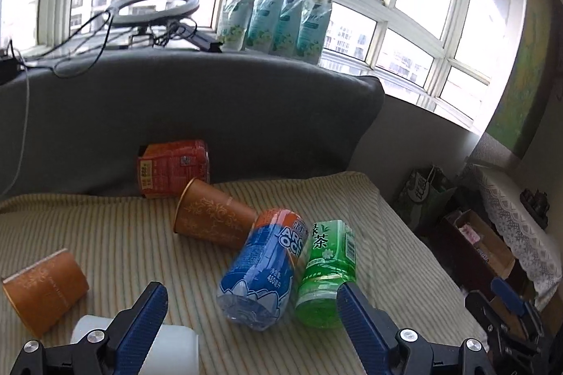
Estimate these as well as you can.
If the green tea bottle at 327,272 had been mistakenly moved to exactly where the white cup at 168,370 is, which way would it need to go back in the image, right or left?
(a) left
(b) right
(b)
Which side of the white cup at 168,370 would you tap to send it away from the middle of the picture, left or right?
(a) right
(b) left
(a)
If a loop walks image rows from top to bottom, which of the blue bottle at 266,268 or the white cup at 168,370 does it hit last?
(a) the white cup
(b) the blue bottle
(a)
Which fits the blank to make this true, closer to or farther from: 'the white cup at 168,370 is ___ the camera than the green tea bottle at 327,272'?
(a) closer to
(b) farther from
(a)
Suppose the orange paper cup at 45,297 got nudged directly toward the green tea bottle at 327,272. Would it move to the right or left in the image?
(a) left
(b) right
(b)
